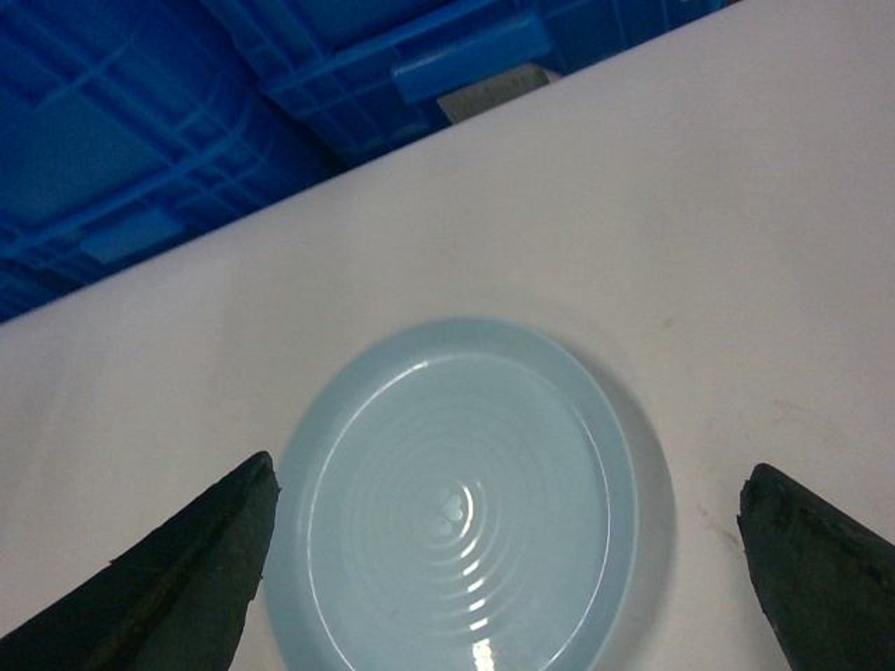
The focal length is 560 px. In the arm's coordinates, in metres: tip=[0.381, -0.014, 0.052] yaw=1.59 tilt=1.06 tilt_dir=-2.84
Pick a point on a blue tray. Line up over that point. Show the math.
Blue tray: pixel (462, 489)
Going straight down, the gripper lands at: (643, 561)
Error right in the picture ≈ -0.075 m
Error up in the picture ≈ 0.033 m
Picture right, in the arm's axes = (cos(yaw), sin(yaw)) = (cos(1.59), sin(1.59)) = (-0.019, 1.000)
Picture up, in the arm's axes = (-sin(yaw), cos(yaw)) = (-1.000, -0.019)
Move = error right × picture right + error up × picture up = -0.075 × (-0.019, 1.000) + 0.033 × (-1.000, -0.019) = (-0.032, -0.076) m
Target = tip + move = (0.381, -0.014) + (-0.032, -0.076) = (0.349, -0.090) m
Length of the move = √((-0.032)² + (-0.076)²) = 0.082 m
Already lined up (within 0.02 m)? 0.082 ≥ 0.02, so no
